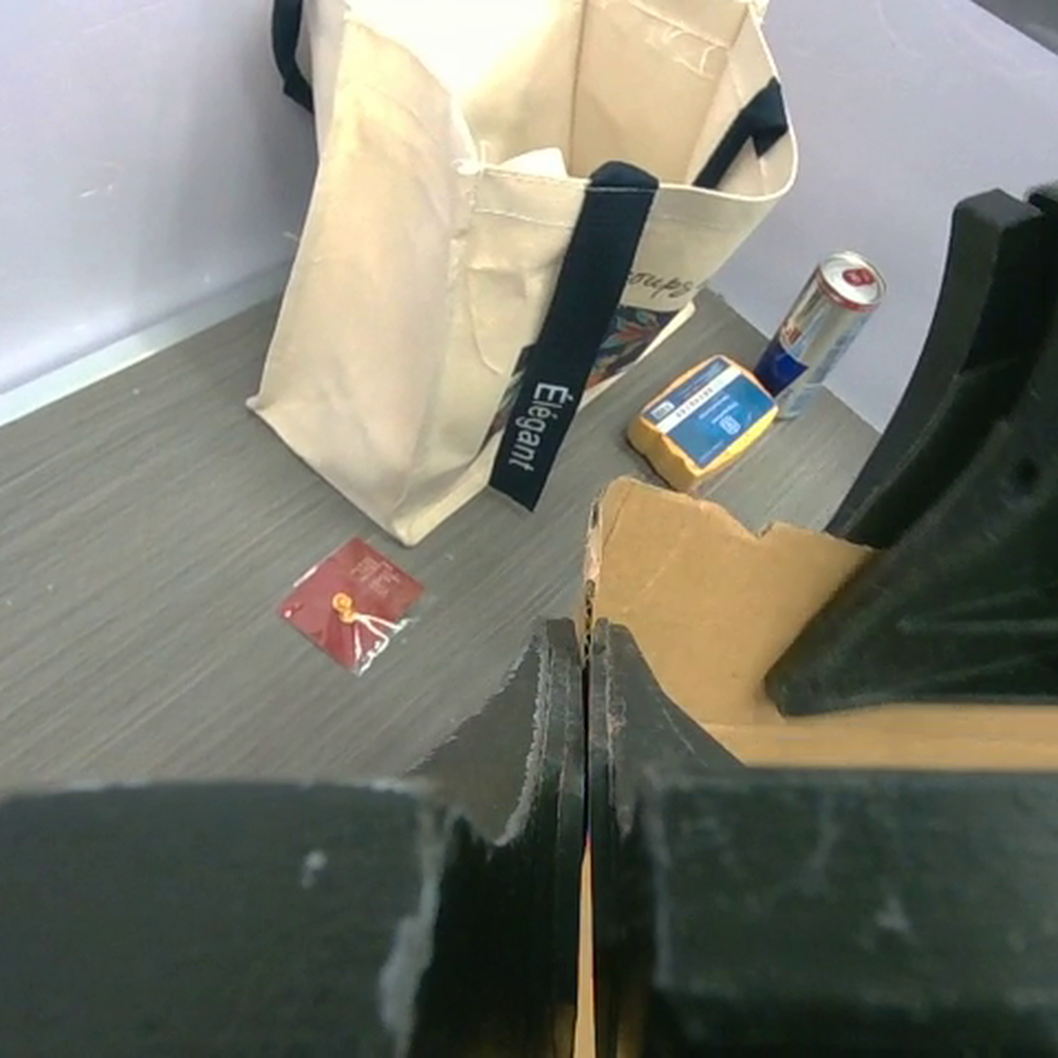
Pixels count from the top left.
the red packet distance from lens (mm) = 525
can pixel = column 821, row 320
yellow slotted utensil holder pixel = Not in frame.
